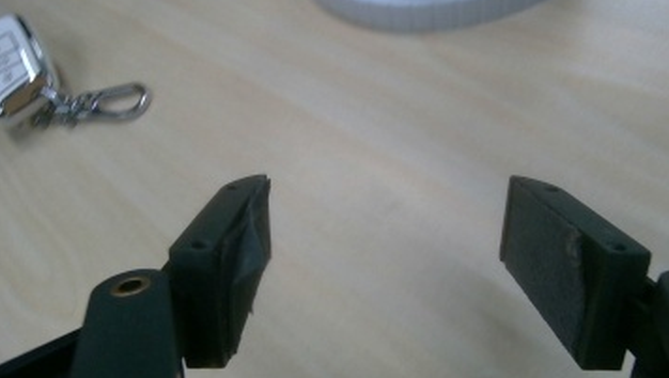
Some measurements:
the fob at (2, 64) range from camera: 22 cm
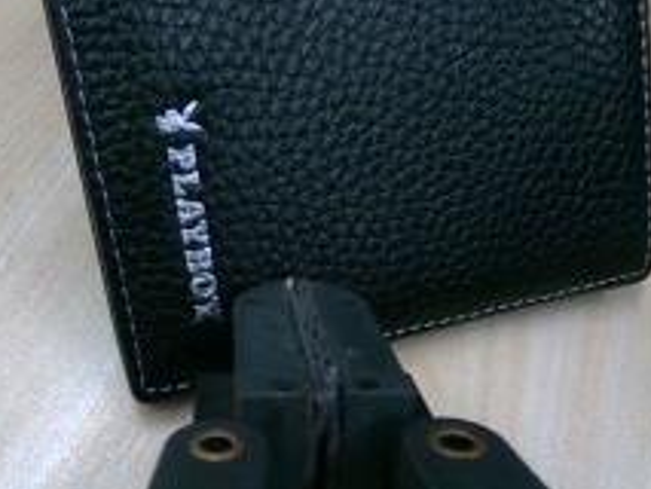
the spot at (514, 319) range from camera: 14 cm
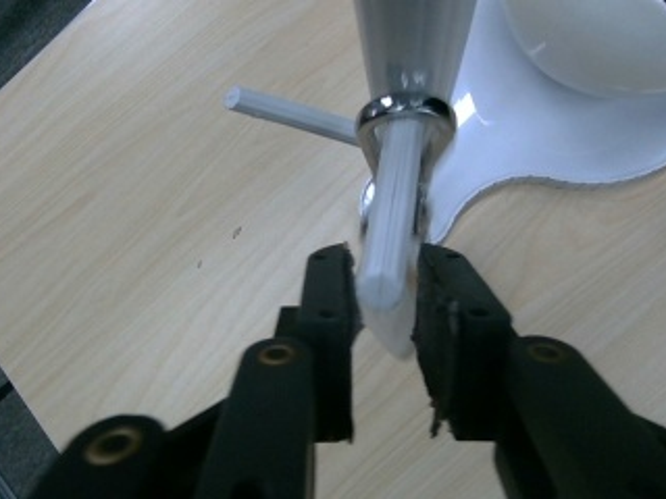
the spot at (631, 119) range from camera: 26 cm
